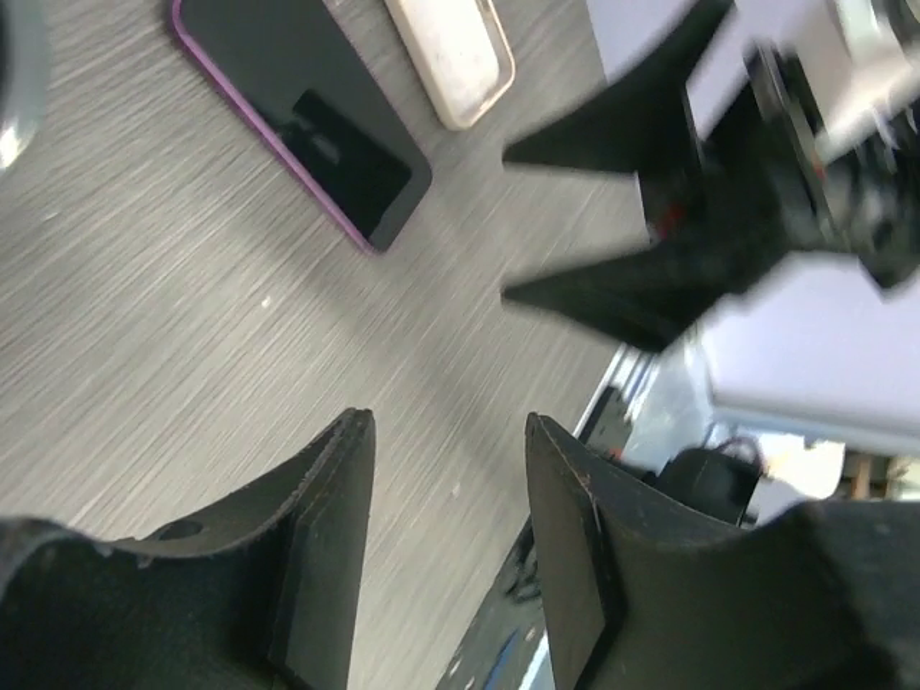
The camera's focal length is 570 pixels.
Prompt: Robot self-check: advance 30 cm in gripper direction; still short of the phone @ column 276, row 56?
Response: Nope.

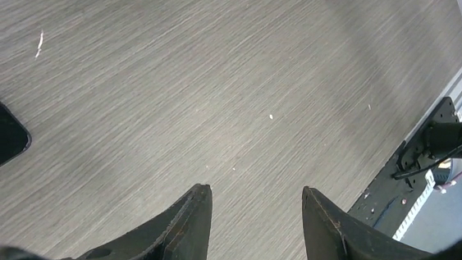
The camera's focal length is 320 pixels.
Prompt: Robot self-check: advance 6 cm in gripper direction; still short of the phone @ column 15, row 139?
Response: Yep.

